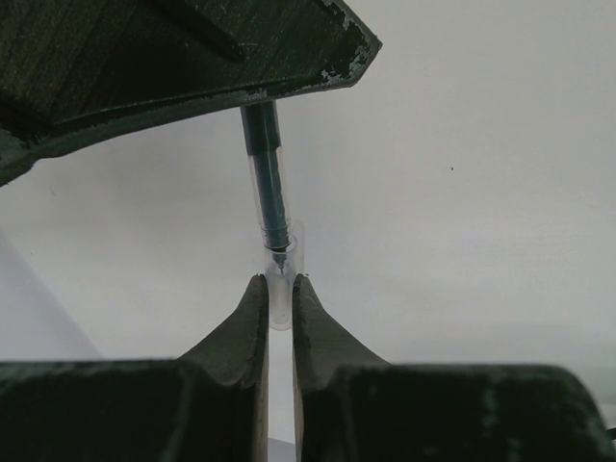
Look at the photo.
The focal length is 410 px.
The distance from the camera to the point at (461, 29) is 9 inches.
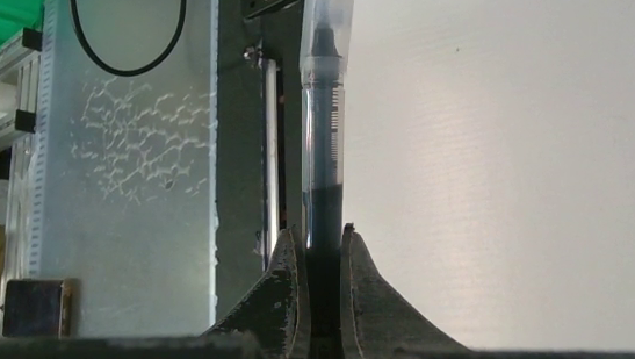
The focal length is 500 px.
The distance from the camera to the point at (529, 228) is 11 inches.
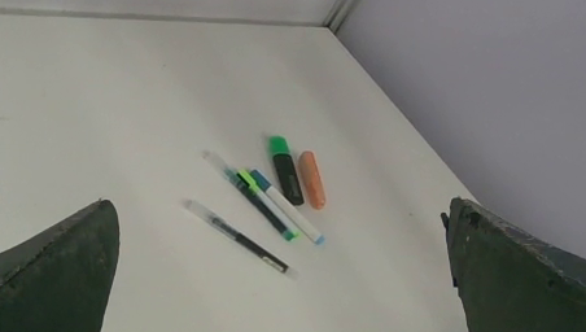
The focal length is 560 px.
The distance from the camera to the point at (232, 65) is 33 inches.
